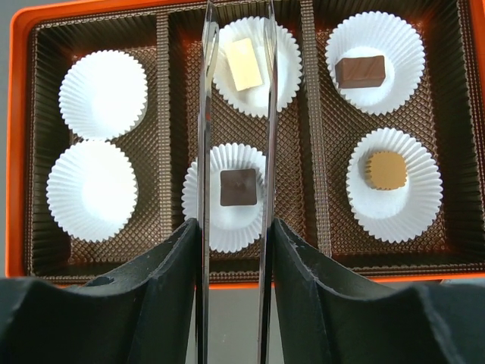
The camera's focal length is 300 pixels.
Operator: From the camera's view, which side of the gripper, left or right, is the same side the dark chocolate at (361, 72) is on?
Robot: right
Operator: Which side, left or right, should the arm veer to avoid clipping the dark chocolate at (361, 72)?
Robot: left
